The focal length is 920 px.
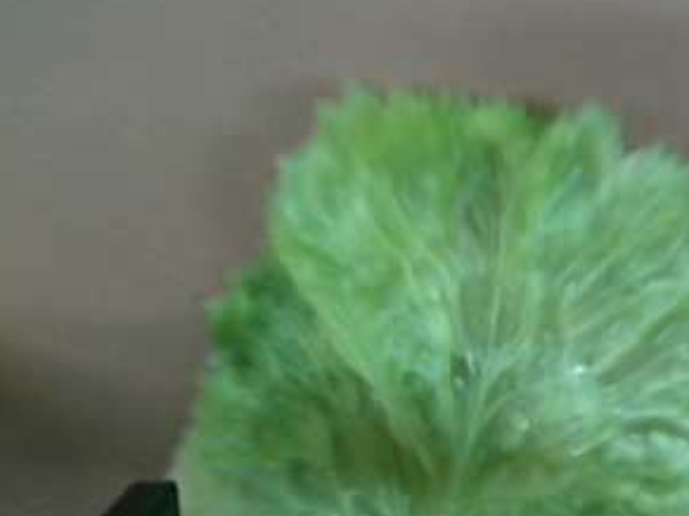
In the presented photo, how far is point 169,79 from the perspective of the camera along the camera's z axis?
0.182 meters

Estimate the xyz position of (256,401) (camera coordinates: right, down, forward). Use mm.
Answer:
(-16, 28, 189)

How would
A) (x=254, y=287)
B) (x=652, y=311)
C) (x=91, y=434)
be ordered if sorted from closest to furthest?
(x=652, y=311) < (x=254, y=287) < (x=91, y=434)

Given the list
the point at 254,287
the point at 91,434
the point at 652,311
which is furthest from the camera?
the point at 91,434

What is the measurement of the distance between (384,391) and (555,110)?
0.203 ft

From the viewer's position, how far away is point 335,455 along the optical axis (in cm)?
18.2

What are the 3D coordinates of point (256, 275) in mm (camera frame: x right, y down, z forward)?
(-17, 3, 189)

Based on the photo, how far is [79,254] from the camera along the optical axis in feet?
0.653

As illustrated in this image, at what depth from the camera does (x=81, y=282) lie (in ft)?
0.660

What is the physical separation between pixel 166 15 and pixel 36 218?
51 mm

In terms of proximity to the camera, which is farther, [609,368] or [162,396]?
[162,396]

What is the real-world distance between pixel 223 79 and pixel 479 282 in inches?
2.46

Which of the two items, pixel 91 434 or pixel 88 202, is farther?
pixel 91 434

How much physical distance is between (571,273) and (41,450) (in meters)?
0.125

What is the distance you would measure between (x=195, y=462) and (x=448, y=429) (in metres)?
0.052

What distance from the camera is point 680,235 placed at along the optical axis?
164mm

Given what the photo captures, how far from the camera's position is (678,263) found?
165 millimetres

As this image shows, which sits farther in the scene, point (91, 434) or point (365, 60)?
point (91, 434)

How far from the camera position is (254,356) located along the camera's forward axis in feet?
0.621

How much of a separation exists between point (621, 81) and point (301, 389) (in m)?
0.085

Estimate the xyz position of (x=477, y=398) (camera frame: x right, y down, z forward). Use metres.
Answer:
(0.025, 0.026, 0.173)

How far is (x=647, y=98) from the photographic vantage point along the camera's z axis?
16.6 centimetres

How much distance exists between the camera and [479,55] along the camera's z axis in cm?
16.9
